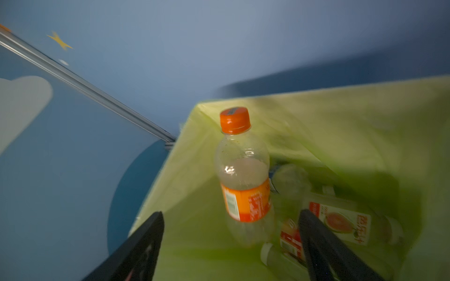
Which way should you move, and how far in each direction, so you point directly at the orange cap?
Right 12 mm, up 20 mm
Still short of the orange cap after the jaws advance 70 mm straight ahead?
Yes
